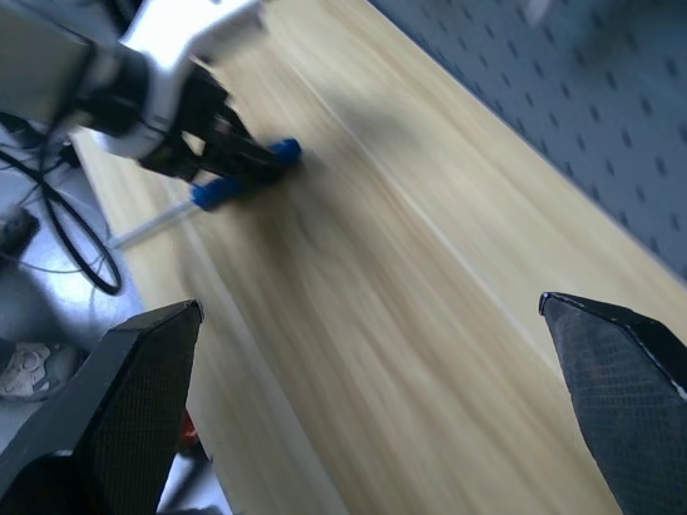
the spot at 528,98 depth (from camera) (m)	0.338
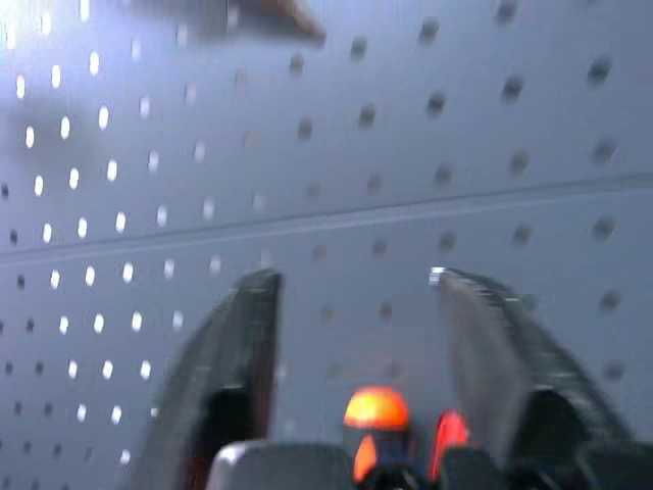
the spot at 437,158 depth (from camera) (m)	0.145
